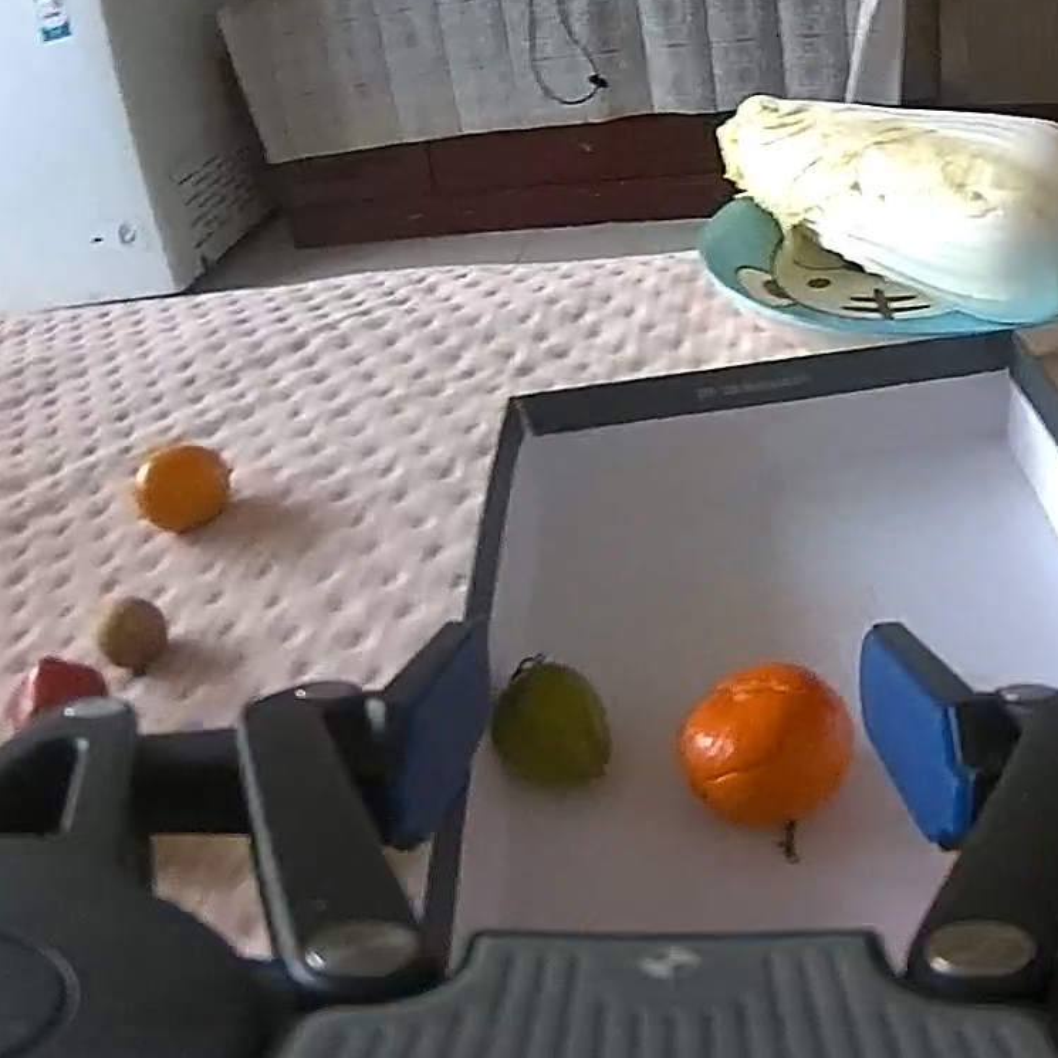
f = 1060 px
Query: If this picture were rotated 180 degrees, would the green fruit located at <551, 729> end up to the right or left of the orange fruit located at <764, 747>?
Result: Right
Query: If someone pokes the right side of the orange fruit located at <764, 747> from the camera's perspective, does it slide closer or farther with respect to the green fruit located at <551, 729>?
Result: Closer
